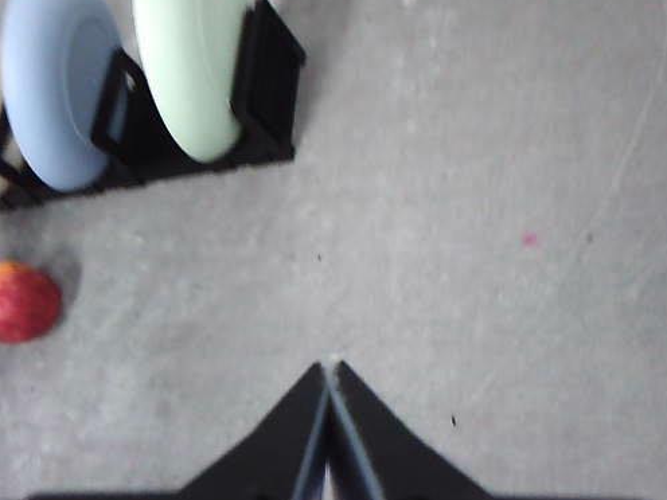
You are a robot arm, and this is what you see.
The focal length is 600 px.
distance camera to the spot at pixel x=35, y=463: 521 millimetres
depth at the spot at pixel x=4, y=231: 664 millimetres
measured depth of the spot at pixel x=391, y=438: 94 millimetres
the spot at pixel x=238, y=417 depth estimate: 456 millimetres
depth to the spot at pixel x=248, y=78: 479 millimetres
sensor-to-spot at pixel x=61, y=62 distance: 485 millimetres
